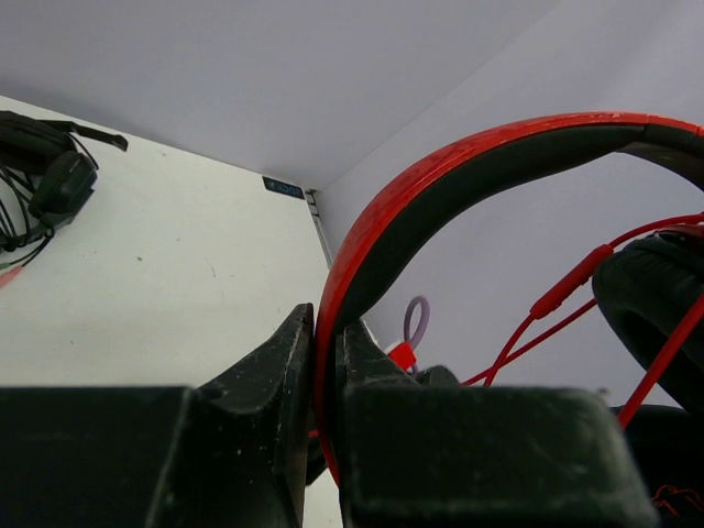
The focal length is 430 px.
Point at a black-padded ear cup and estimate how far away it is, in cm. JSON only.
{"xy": [64, 189], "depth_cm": 46.6}
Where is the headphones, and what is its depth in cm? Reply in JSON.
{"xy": [646, 285], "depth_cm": 13.4}
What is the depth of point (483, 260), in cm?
75.2
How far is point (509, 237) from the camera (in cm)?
72.6
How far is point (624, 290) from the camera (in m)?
0.143
